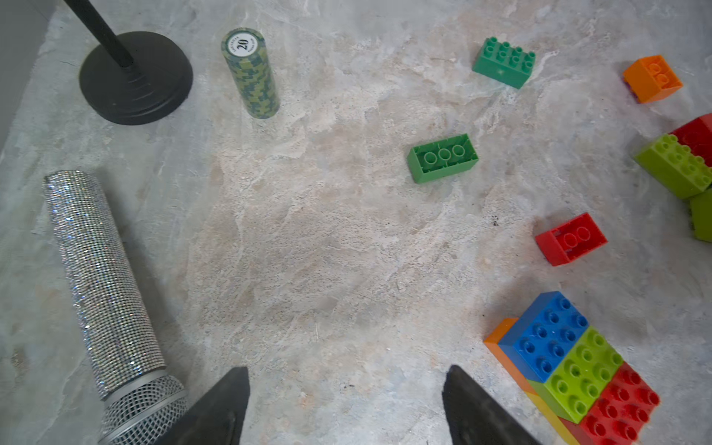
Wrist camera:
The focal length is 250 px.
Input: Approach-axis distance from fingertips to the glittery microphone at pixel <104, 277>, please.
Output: I'd say 0.095 metres.
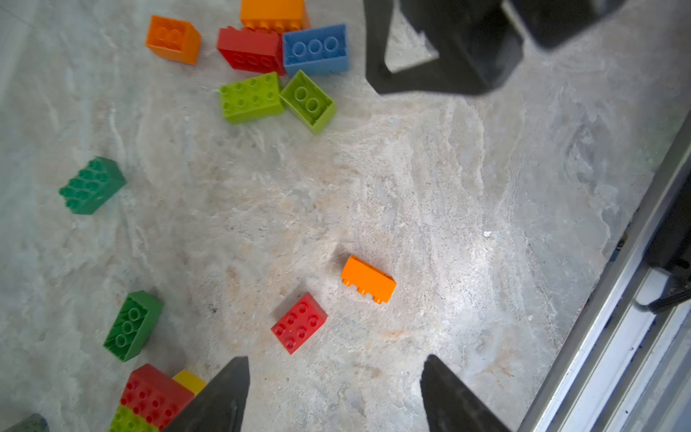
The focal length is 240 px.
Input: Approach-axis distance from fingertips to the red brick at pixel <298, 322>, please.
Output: I'd say 0.107 metres.
